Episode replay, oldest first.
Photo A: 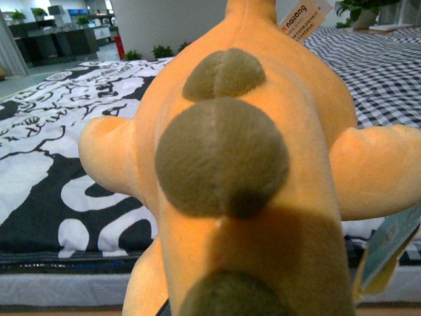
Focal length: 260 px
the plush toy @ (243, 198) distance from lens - 2.4 inches.
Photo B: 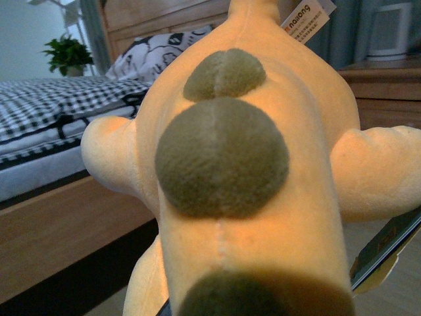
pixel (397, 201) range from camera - 3.9 inches.
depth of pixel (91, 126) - 5.8 inches.
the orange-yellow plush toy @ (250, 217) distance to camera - 2.1 inches.
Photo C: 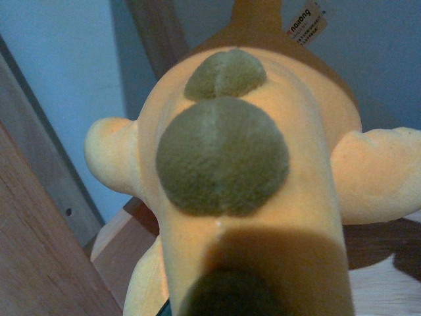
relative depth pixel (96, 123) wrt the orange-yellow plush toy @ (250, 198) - 3.4 inches.
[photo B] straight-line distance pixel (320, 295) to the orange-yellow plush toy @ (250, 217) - 0.8 inches.
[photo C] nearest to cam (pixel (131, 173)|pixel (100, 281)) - Pixel (131, 173).
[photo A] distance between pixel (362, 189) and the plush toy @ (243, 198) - 2.8 inches.
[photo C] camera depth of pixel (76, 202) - 17.7 inches.
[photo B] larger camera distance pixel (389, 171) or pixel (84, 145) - Pixel (84, 145).
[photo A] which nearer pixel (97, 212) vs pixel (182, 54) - Pixel (182, 54).
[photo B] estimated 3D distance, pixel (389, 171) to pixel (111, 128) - 5.1 inches.
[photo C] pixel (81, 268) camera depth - 5.7 inches.
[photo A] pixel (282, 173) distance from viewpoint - 2.5 inches.
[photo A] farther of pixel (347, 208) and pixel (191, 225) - Pixel (347, 208).
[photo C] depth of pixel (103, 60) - 15.3 inches.
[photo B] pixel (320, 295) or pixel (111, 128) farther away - Pixel (111, 128).
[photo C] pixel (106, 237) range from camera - 6.7 inches.
